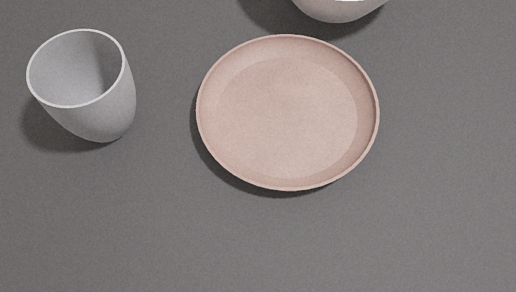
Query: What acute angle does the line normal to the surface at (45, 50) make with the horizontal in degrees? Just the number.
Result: 0
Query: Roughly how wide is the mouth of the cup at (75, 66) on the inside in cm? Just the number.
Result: 7.4
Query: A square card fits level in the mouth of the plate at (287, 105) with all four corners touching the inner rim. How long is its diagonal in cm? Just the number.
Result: 16.4
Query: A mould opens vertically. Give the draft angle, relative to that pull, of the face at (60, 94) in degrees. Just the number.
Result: 11
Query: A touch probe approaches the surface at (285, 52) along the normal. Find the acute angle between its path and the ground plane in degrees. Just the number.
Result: 59
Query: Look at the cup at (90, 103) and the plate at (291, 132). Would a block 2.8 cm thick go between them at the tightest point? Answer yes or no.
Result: yes
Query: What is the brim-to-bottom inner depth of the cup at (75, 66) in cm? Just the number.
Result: 8.1
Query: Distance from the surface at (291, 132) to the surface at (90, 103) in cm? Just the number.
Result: 17.9
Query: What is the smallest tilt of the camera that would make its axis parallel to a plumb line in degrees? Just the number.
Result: 27
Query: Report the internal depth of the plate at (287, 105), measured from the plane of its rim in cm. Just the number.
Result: 1.5
